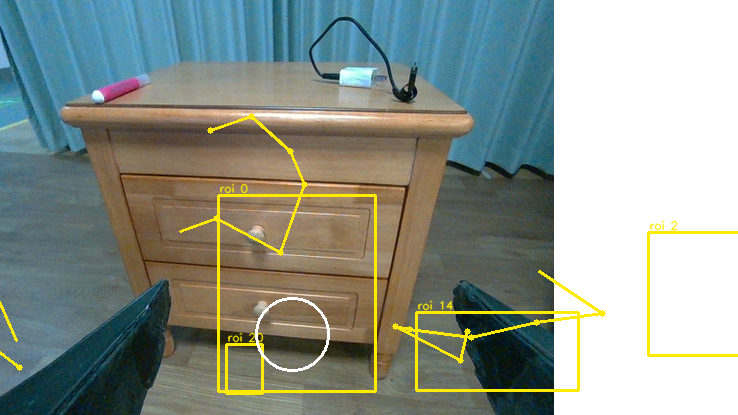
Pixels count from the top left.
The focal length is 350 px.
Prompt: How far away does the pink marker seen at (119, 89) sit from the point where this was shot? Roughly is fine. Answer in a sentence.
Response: The pink marker seen at (119, 89) has a depth from the camera of 456 millimeters.

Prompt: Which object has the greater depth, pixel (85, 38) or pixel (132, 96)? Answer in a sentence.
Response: Between pixel (85, 38) and pixel (132, 96), the object deeper in the scene is pixel (85, 38).

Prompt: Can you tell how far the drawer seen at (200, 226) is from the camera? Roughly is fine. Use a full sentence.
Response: The distance between the camera and the drawer seen at (200, 226) comes out to 500 millimeters.

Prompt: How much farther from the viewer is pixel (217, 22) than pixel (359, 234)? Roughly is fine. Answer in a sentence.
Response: Pixel (217, 22) is more remote from the camera than pixel (359, 234) by 812 millimeters.

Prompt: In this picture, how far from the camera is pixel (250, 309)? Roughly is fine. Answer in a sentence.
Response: From where the picture was taken, pixel (250, 309) is about 575 millimeters away.

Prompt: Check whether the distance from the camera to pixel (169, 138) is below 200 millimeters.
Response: No.

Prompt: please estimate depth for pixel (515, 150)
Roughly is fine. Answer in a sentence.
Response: In this image, the depth of pixel (515, 150) is roughly 1312 millimeters.

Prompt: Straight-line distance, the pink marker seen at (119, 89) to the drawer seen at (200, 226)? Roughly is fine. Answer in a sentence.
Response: The actual distance between the pink marker seen at (119, 89) and the drawer seen at (200, 226) is close to 214 millimeters.

